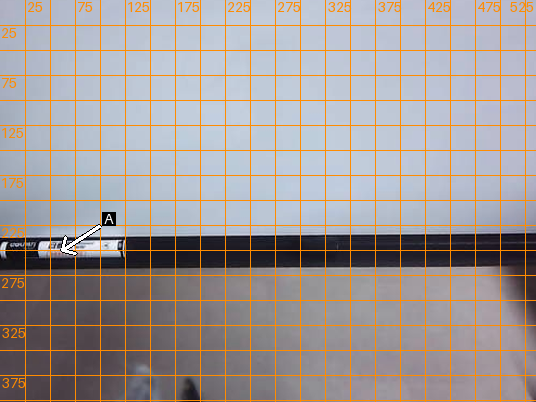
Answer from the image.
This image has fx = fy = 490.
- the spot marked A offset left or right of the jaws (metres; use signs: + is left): 0.125
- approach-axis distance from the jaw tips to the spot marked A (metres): 0.285
